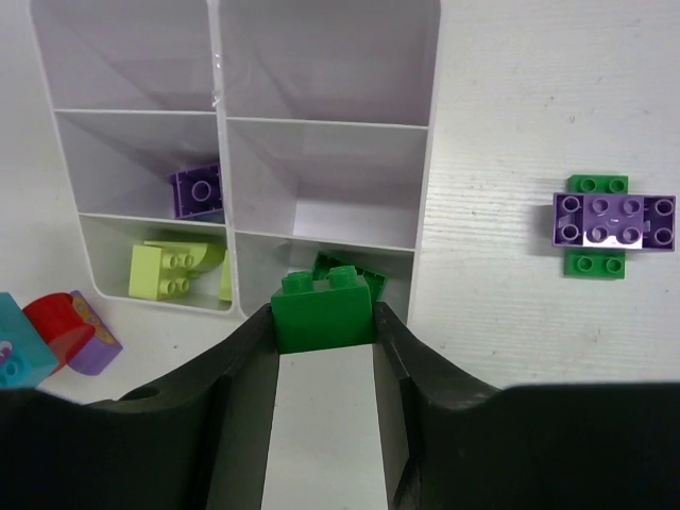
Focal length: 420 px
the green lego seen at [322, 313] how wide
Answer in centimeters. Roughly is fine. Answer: 3 cm
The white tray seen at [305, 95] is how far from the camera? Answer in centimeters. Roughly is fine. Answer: 26 cm
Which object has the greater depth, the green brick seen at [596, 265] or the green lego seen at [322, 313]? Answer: The green brick
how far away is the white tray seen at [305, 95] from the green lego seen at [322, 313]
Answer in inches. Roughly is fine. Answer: 7 in
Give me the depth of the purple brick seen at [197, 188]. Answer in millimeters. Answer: 272 mm
